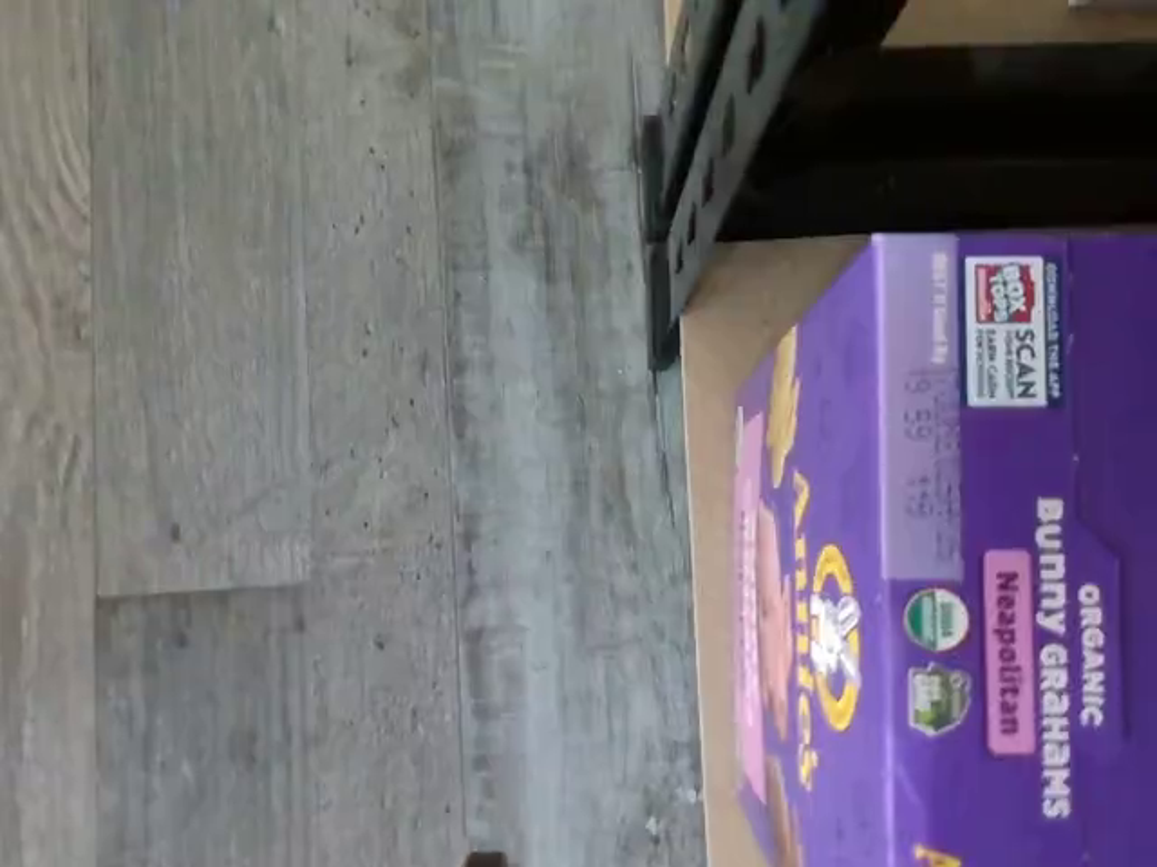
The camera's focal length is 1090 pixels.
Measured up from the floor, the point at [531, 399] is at 0.0 centimeters.
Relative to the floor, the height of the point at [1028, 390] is 27.6 centimeters.
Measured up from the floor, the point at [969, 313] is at 27.5 centimeters.
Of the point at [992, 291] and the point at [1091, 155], the point at [992, 291] is higher.
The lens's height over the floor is 44.6 centimeters.
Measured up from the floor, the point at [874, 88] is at 14.9 centimeters.
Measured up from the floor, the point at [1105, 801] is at 27.5 centimeters.
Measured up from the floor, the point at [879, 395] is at 27.2 centimeters.
